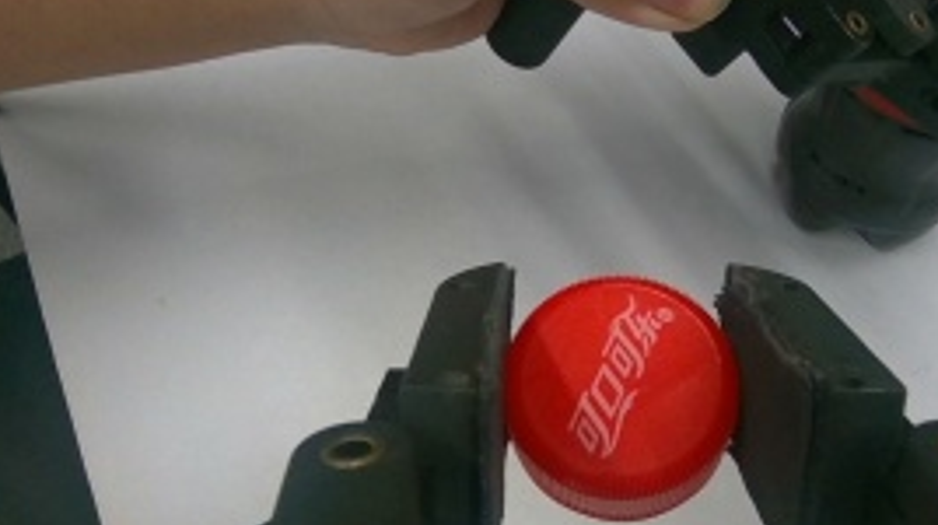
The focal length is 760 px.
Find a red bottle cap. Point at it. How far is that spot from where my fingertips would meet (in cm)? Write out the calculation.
Where the fingertips would meet: pixel (608, 327), depth ≈ 11.2 cm
Red bottle cap: pixel (621, 390), depth ≈ 8.7 cm
Forward = object depth - fingertip depth = 8.7 - 11.2 = -2.5 cm
Right of the fingertips ≈ -0.1 cm
Down from the fingertips ≈ 0.6 cm
Total distance = √(forward² + right² + down²) = √((-2.5)² + (-0.1)² + 0.6²) = 2.6 cm
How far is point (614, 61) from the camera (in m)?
0.301
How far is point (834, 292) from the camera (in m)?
0.249
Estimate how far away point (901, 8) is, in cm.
15.1
